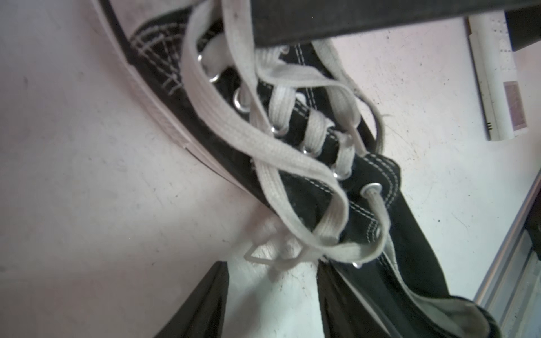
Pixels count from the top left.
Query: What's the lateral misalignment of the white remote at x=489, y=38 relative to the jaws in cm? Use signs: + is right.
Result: 22.9
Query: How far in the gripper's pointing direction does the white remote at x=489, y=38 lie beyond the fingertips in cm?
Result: 17.2
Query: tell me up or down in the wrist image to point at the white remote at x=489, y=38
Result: up
